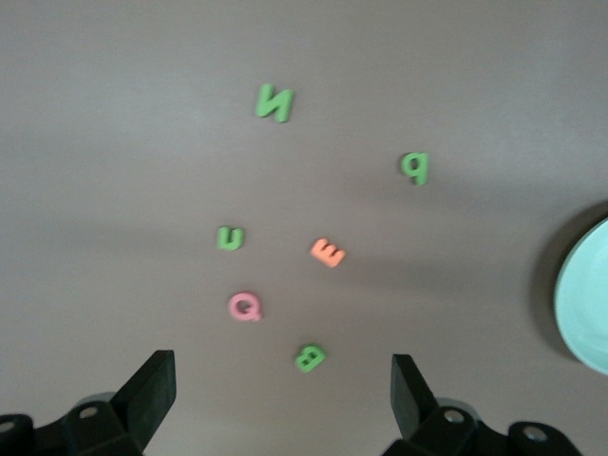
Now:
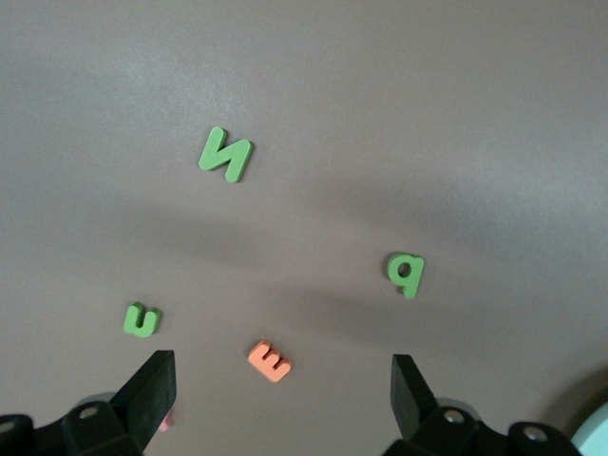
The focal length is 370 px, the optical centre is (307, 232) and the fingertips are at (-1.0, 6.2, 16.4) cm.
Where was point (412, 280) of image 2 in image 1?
[421, 170]
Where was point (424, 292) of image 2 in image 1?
[431, 178]
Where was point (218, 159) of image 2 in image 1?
[269, 106]
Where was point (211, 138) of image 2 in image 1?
[262, 92]
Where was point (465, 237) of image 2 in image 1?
[454, 131]
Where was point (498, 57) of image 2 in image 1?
out of view
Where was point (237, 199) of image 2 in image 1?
[287, 134]
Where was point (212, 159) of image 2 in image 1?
[264, 107]
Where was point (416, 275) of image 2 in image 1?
[424, 165]
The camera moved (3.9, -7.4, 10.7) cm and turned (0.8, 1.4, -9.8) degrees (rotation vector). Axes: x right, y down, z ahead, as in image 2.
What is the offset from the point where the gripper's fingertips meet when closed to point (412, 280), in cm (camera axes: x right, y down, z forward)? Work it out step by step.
Same point in image 1: (421, 170)
Lens distortion: small
Corrected for the turn = (421, 170) rotated by (-0.8, -1.4, 9.8) degrees = (419, 195)
Shift in y = 195 - 280 = -85 px
Pixels from centre = 195 - 232 = -37 px
Depth = (focal length · move down - pixels from centre · move ahead) / shift = (370 · (-7.4) - (-37) · 10.7) / (-85) = (-2738 - (-395.9)) / (-85) = -2342.1 / (-85) = 27.6 cm
Right of the camera = (x - centre x) · depth / focal length = (412 - 307) · 27.6 / 370 = 7.8 cm
Down from the camera = (y - centre y) · depth / focal length = (280 - 232) · 27.6 / 370 = 3.6 cm
From the fingertips = (right, down, depth) - fingertips = (7.8, 3.6, 27.6) - (-1.0, 6.2, 16.4) = (8.8, -2.6, 11.2) cm
Between the fingers? no
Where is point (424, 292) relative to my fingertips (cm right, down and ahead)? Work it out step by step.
Same point in image 1: (431, 178)
Lens distortion: small
Corrected for the turn = (431, 178) rotated by (-0.8, -1.4, 9.8) degrees = (428, 205)
Shift in y = 205 - 292 = -87 px
Pixels from centre = 205 - 232 = -27 px
Depth = (focal length · move down - pixels from centre · move ahead) / shift = (370 · (-7.4) - (-27) · 10.7) / (-87) = (-2738 - (-288.9)) / (-87) = -2449.1 / (-87) = 28.2 cm
Right of the camera = (x - centre x) · depth / focal length = (424 - 307) · 28.2 / 370 = 8.9 cm
Down from the camera = (y - centre y) · depth / focal length = (292 - 232) · 28.2 / 370 = 4.6 cm
From the fingertips = (right, down, depth) - fingertips = (8.9, 4.6, 28.2) - (-1.0, 6.2, 16.4) = (9.9, -1.6, 11.8) cm
Between the fingers? no
